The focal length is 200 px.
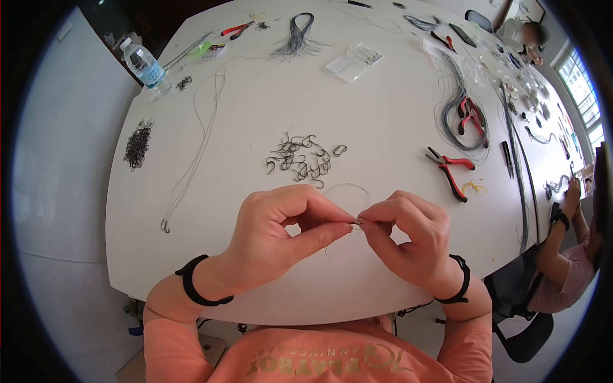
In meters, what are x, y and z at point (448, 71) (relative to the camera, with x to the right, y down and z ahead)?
(0.363, -0.318, 0.348)

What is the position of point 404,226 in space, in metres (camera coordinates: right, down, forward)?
(0.073, 0.028, 0.141)

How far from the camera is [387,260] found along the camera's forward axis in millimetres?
162

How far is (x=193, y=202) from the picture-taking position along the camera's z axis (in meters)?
0.298

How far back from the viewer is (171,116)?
0.341 meters

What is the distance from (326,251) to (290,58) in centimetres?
39.6

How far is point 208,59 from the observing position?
390 millimetres

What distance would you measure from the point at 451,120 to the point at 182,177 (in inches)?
21.88

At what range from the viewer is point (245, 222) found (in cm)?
14.5

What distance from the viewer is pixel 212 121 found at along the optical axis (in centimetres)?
33.3

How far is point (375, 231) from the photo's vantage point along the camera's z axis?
6.43 inches

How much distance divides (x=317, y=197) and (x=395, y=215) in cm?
6.4

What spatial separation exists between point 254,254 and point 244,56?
0.458 metres

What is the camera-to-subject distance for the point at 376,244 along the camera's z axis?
0.537 feet

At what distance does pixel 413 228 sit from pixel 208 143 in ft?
1.147

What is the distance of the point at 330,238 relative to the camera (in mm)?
156

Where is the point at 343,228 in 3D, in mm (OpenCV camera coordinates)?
(26, 30, 157)
